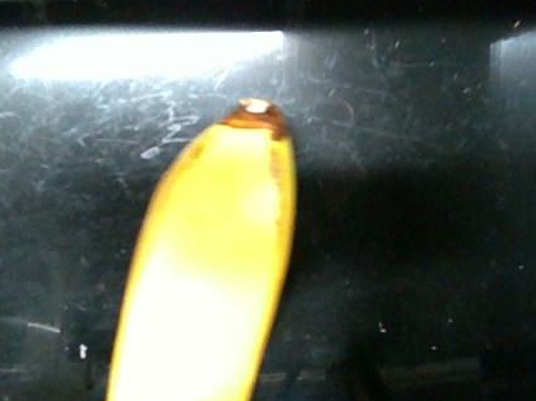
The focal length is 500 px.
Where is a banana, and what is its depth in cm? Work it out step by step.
Position in the image: (210, 292)
Opposite edges: (127, 285), (275, 317)
Size in pixels = √((275 − 127)² + (317 − 285)²) = 151 px
Actual size ≈ 3.4 cm
Depth = focal length × actual size ÷ size in pixels = 500 × 3.4 ÷ 151 = 11.3 cm
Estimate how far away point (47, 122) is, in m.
0.14
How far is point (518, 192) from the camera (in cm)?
14.5
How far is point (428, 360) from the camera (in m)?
0.15
